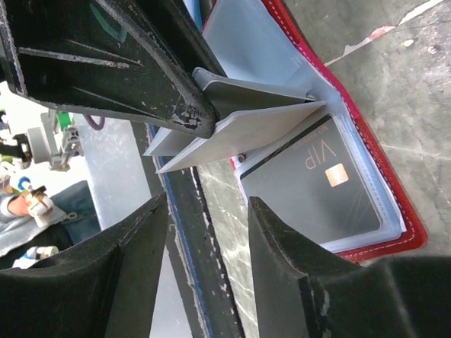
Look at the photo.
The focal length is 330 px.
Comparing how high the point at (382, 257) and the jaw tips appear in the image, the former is lower.
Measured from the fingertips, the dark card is 53 mm away.
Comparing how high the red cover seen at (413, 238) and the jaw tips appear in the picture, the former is lower.
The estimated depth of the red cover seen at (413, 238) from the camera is 131 mm.
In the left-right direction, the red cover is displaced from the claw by 84 mm right.
